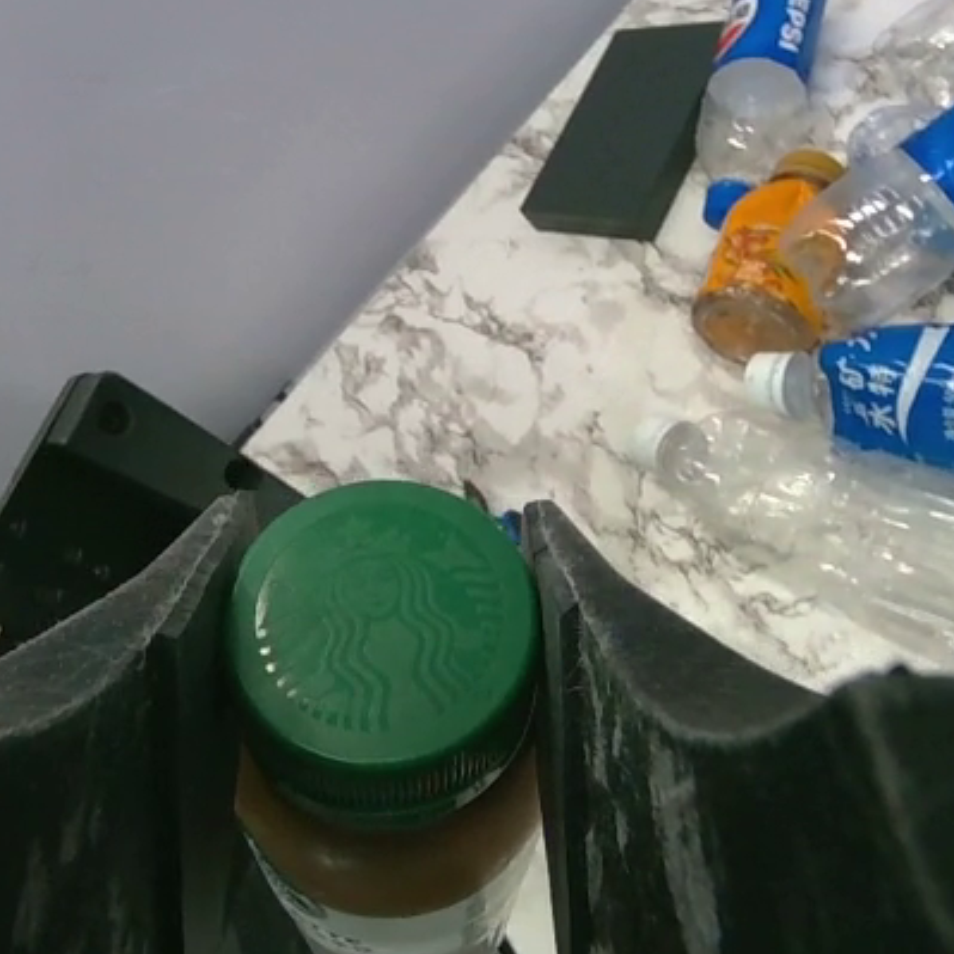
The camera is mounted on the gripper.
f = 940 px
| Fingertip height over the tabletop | 32.8cm |
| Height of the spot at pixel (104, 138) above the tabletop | 21.8cm |
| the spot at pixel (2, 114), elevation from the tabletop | 27.6cm |
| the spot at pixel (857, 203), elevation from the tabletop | 9.3cm |
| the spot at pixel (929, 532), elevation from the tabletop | 0.0cm |
